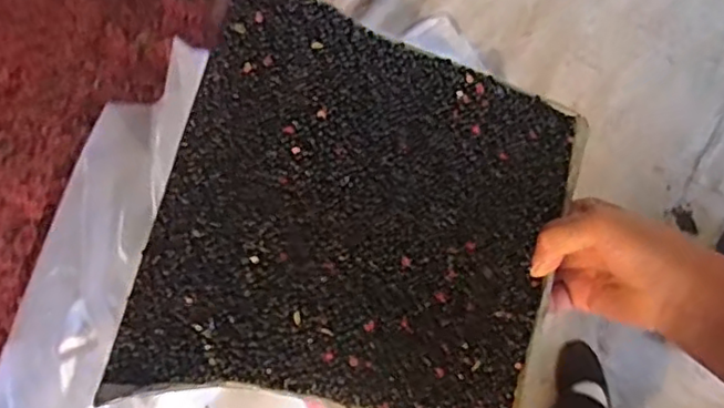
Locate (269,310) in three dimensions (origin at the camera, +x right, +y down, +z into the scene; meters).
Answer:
(-0.049, 0.058, 0.387)

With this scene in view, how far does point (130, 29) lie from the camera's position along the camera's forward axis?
1.424 m

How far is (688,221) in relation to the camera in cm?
126.0

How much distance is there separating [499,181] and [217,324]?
0.180 meters

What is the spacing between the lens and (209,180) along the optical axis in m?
0.415

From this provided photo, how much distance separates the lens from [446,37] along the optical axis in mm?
1398

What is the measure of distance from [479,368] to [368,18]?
3.867 feet

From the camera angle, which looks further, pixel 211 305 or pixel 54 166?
pixel 54 166

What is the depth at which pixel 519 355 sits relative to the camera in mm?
409

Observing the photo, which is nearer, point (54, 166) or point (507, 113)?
point (507, 113)

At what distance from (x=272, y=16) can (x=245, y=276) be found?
15.5 centimetres

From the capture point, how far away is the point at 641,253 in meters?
0.385

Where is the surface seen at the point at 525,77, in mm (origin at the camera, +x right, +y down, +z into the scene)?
(324, -250, 1353)

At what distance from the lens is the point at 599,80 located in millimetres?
1302

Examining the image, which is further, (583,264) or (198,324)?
(583,264)

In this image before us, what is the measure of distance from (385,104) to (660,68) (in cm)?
109.0

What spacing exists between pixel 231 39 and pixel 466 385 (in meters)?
0.249

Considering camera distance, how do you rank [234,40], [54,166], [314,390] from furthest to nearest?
[54,166] > [234,40] > [314,390]

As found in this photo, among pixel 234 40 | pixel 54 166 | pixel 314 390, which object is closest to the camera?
pixel 314 390

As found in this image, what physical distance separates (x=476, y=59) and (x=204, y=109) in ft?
3.400

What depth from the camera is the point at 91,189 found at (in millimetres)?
1373

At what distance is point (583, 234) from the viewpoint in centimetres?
39.4

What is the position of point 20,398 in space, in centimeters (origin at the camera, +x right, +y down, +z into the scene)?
(-61.8, 35.5, 134.9)
